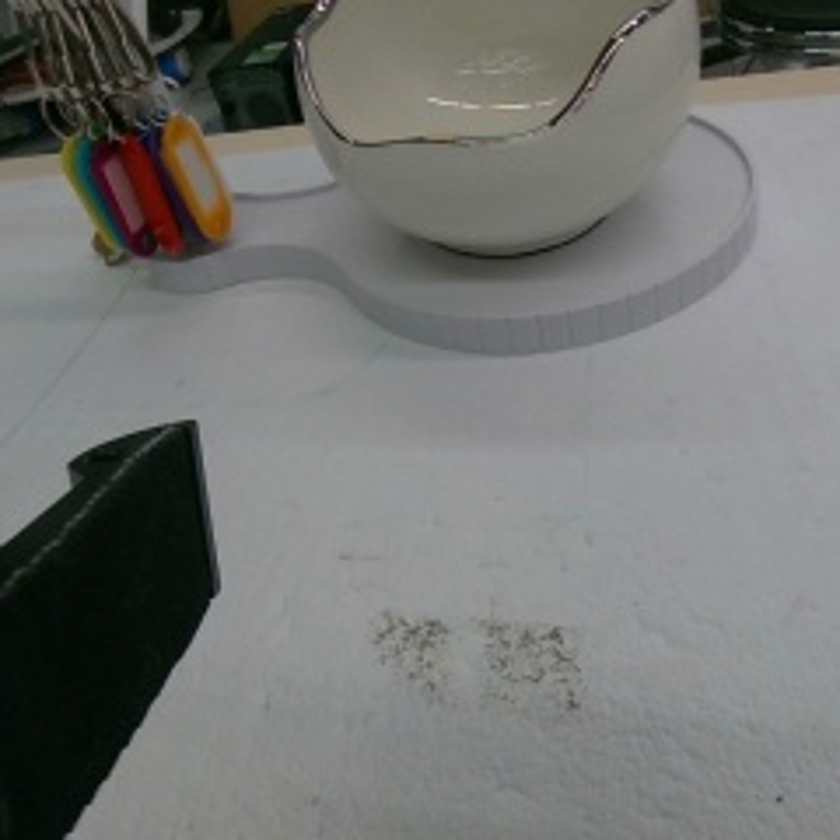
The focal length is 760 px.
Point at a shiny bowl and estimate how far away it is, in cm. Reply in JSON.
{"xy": [498, 110], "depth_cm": 29.4}
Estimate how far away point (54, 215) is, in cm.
39.8
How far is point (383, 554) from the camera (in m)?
0.204
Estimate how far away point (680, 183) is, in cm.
29.2
